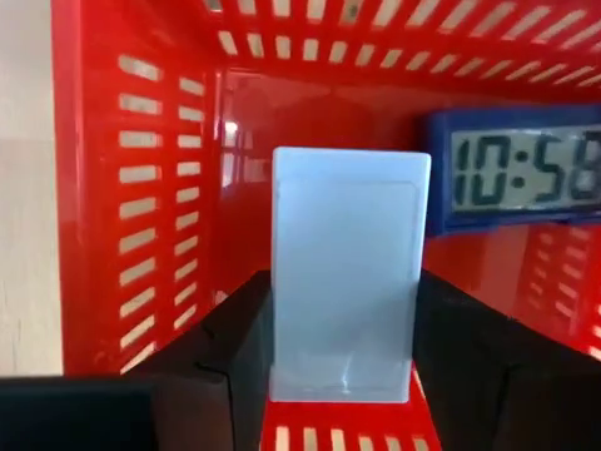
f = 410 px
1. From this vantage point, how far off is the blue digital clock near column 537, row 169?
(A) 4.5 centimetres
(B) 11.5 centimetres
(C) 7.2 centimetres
B
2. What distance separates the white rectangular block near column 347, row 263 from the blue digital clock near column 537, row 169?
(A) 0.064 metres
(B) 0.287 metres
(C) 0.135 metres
A
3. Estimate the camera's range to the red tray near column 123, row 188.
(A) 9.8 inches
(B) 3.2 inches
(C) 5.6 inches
B
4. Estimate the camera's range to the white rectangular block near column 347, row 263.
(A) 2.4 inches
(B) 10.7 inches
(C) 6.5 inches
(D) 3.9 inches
D
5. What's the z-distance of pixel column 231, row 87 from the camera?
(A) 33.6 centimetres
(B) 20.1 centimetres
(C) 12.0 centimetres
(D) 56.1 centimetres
C
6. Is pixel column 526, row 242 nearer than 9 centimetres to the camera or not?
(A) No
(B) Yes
A
